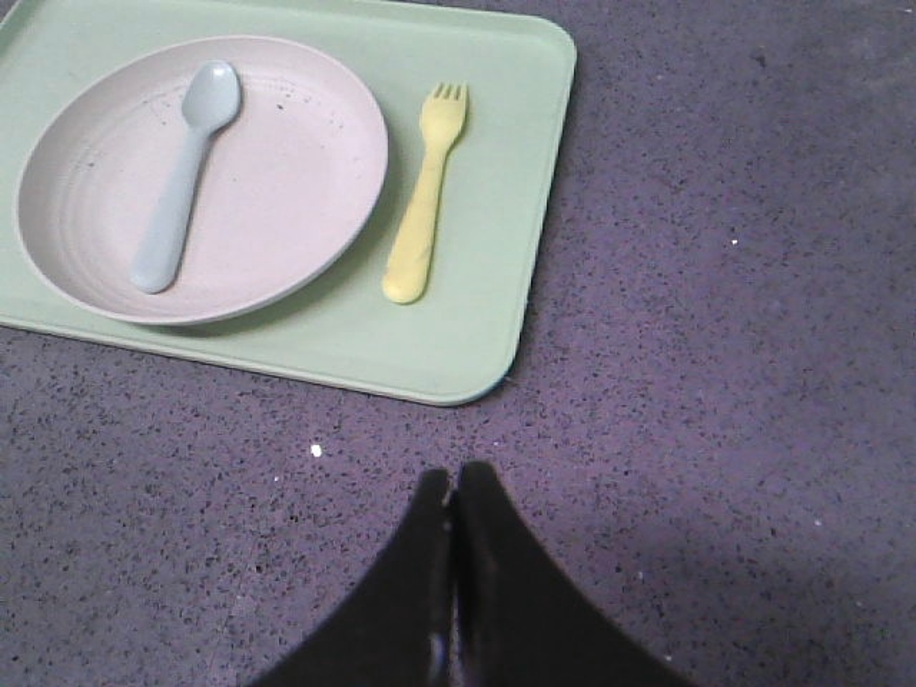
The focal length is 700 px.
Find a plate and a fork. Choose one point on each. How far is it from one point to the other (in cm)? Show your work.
Plate: pixel (294, 175), depth ≈ 40.1 cm
Fork: pixel (444, 110), depth ≈ 41.2 cm
Offset in the image plane ≈ 9.4 cm
Depth offset = 41.2 - 40.1 = 1.1 cm
Straight-line distance = √(offset in the image plane² + depth offset²) = √(9.4² + 1.1²) = 9.5 cm
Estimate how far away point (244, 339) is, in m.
0.35
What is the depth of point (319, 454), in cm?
32.5
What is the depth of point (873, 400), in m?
0.32
